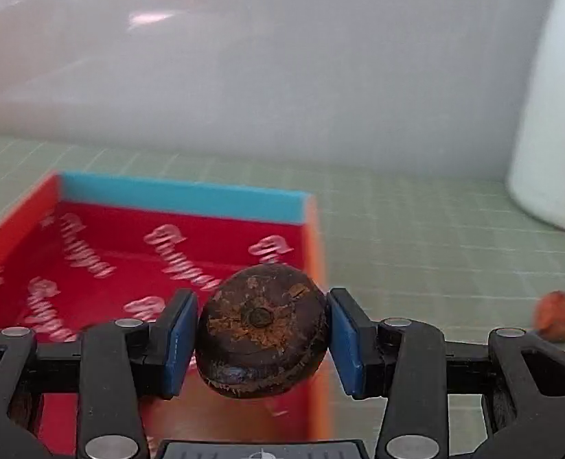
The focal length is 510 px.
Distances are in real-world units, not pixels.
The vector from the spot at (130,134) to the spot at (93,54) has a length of 9.9 centimeters.
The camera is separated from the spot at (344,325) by 12.1 centimeters.
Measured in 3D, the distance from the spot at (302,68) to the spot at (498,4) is 21.6 centimeters.
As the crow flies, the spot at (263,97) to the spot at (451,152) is 20.9 centimeters.
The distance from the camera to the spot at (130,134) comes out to 55.1 centimeters.
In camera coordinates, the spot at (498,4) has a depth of 45.1 centimeters.
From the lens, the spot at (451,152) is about 52.9 centimeters away.
